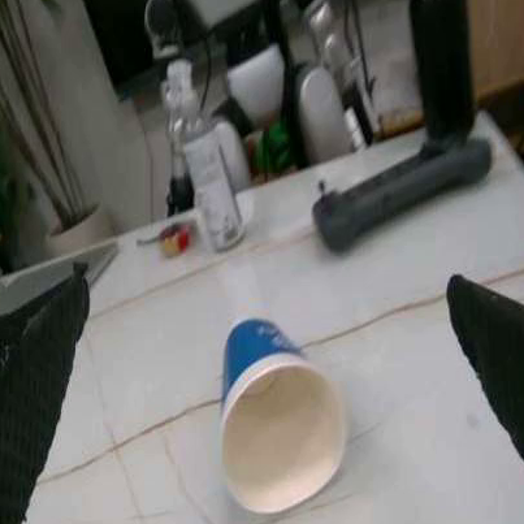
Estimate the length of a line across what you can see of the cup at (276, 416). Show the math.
Physical span ~ 8.7 cm
Edge pixels: (221, 416), (345, 416)
Span in pixels = 345 - 221 = 124 px
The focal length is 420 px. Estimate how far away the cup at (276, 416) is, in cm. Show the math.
Depth = focal length * physical span / span in pixels = 420 * 8.7 / 124 = 29.5 cm
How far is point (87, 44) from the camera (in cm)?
250.0
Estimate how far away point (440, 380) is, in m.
0.332
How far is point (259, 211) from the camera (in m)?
0.739
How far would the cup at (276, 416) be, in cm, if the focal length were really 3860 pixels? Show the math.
Depth = focal length * physical span / span in pixels = 3860 * 8.7 / 124 = 270.8 cm
